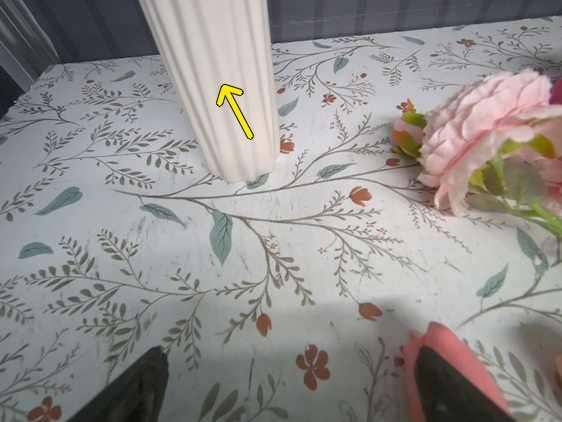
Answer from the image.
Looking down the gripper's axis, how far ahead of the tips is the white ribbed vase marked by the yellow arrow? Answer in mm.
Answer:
84 mm
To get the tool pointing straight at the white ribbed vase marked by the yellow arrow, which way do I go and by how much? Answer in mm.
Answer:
33 mm left; 84 mm up
